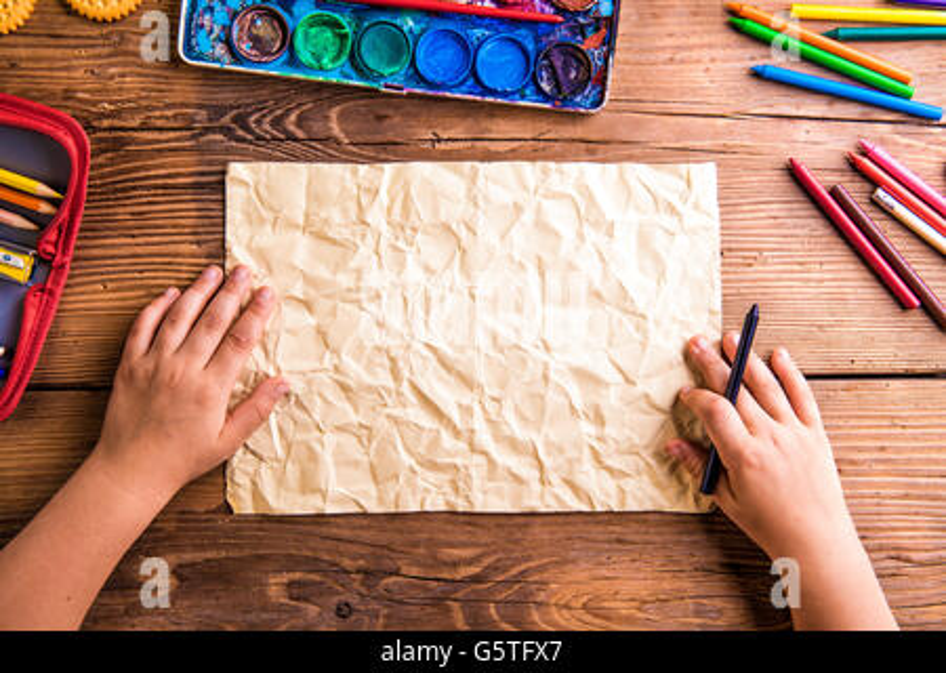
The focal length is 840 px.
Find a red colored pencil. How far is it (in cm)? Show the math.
Location: (854, 234)
Edges: (789, 160), (915, 308)
Size in pixels = √((915 − 789)² + (308 − 160)²) = 194 px
True size ≈ 12.0 cm
Depth = focal length × true size / size in pixels = 840 × 12.0 / 194 = 52.0 cm
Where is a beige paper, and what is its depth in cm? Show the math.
Location: (471, 335)
Edges: (253, 356), (720, 314)
Size in pixels = √((720 − 253)² + (356 − 314)²) = 469 px
True size ≈ 28.3 cm
Depth = focal length × true size / size in pixels = 840 × 28.3 / 469 = 50.7 cm
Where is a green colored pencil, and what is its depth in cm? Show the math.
Location: (823, 57)
Edges: (730, 19), (911, 95)
Size in pixels = √((911 − 730)² + (95 − 19)²) = 196 px
True size ≈ 12.1 cm
Depth = focal length × true size / size in pixels = 840 × 12.1 / 196 = 51.9 cm
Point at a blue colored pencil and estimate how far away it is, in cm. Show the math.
Location: (732, 394)
Edges: (707, 495), (755, 303)
Size in pixels = √((755 − 707)² + (495 − 303)²) = 198 px
True size ≈ 11.6 cm
Depth = focal length × true size / size in pixels = 840 × 11.6 / 198 = 49.2 cm
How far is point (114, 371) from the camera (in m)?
0.507
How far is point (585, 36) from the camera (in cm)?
51.3
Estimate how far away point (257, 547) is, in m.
0.503
